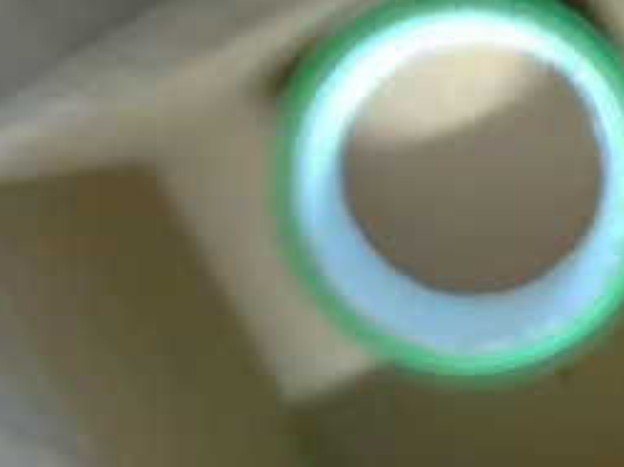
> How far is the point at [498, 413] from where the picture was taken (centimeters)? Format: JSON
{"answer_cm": 23.8}
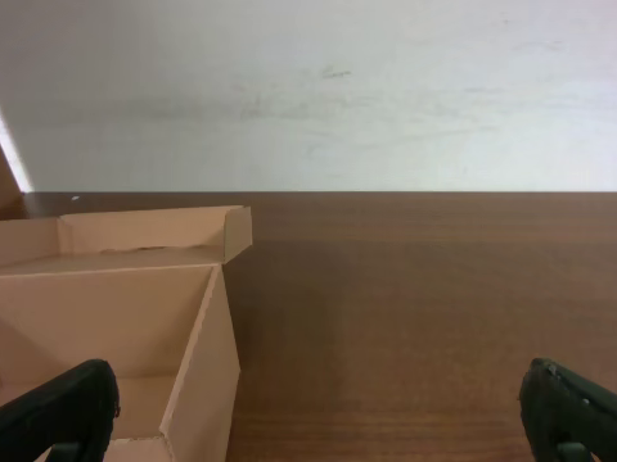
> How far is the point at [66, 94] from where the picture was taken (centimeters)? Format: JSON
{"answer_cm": 63.2}
